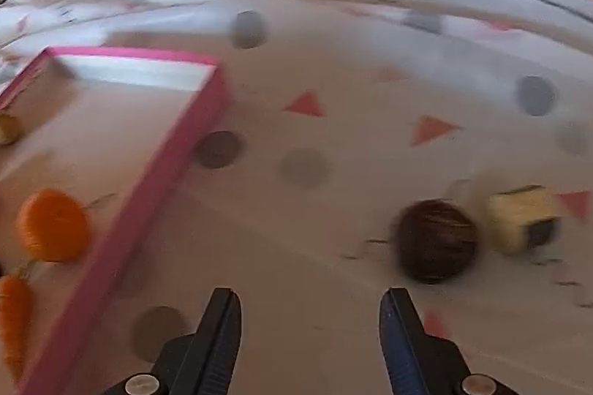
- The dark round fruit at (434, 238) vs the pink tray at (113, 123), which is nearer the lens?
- the dark round fruit
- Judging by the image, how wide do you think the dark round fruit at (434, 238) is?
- 4.1 centimetres
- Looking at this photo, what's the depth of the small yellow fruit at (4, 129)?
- 28.8 centimetres
